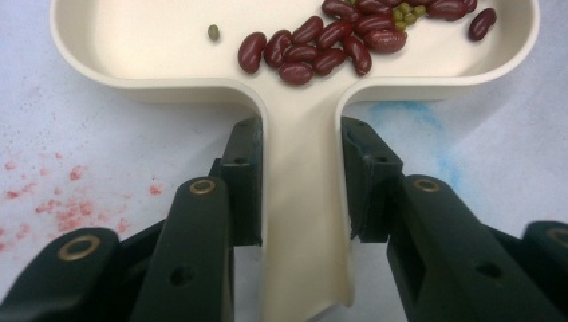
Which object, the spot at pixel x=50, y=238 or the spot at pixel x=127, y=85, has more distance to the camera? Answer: spot at pixel x=50, y=238
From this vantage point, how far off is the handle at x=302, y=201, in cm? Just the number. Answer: 10
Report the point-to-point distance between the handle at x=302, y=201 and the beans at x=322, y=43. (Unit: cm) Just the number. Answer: 6
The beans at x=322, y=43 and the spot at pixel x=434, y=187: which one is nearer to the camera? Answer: spot at pixel x=434, y=187
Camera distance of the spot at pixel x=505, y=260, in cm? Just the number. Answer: 5
